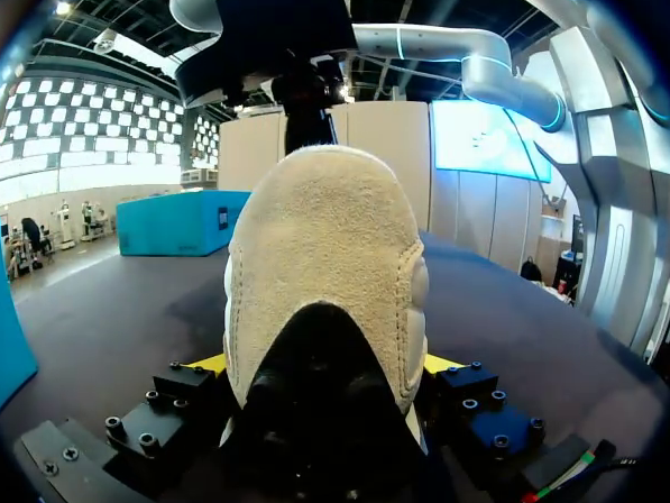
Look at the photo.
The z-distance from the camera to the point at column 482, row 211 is 216 centimeters.
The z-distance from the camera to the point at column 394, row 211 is 8 centimeters.
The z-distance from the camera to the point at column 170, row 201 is 42 centimeters.
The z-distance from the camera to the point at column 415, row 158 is 206 centimeters.
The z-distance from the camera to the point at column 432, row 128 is 190 centimeters.
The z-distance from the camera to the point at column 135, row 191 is 439 centimeters.
